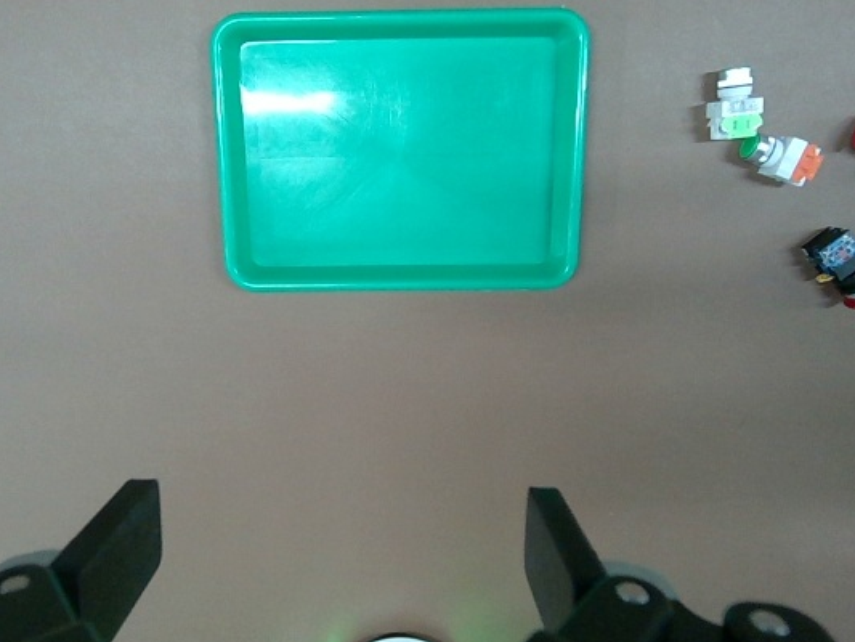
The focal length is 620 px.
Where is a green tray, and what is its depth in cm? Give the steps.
Pixel: (401, 145)
Opposite edges: (219, 153), (583, 147)
Apparent size = √((583 − 219)² + (153 − 147)²) = 364 px
Real size ≈ 33.7 cm
Distance from the camera = focal length × real size / apparent size = 620 × 33.7 / 364 = 57.4 cm
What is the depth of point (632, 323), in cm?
63.5
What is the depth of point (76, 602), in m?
0.112
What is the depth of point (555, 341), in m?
0.639
